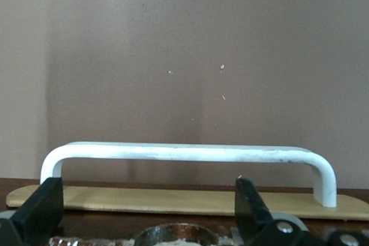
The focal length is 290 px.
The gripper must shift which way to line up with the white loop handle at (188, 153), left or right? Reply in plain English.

With respect to the fingers, the white loop handle at (188, 153) is located on the right.

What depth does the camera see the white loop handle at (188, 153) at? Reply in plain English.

From the viewpoint of this photo, the white loop handle at (188, 153) is 15.9 centimeters away.

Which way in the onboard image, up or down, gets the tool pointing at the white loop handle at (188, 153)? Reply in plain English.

For the fingers to point right at the white loop handle at (188, 153), the wrist-cam view says move up.

